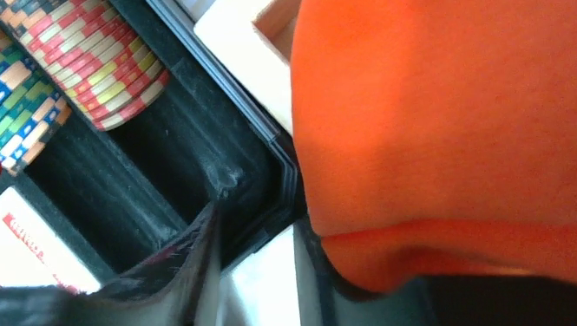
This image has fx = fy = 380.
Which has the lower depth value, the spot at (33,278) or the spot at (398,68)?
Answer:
The spot at (398,68).
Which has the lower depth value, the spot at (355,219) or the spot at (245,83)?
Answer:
The spot at (355,219).
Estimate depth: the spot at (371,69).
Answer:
Around 8.7 centimetres.
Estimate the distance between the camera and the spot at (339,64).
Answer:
Around 9.3 centimetres.
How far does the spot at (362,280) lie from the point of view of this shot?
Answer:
Around 7.7 centimetres.
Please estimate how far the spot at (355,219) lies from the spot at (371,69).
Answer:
Around 3.5 centimetres.
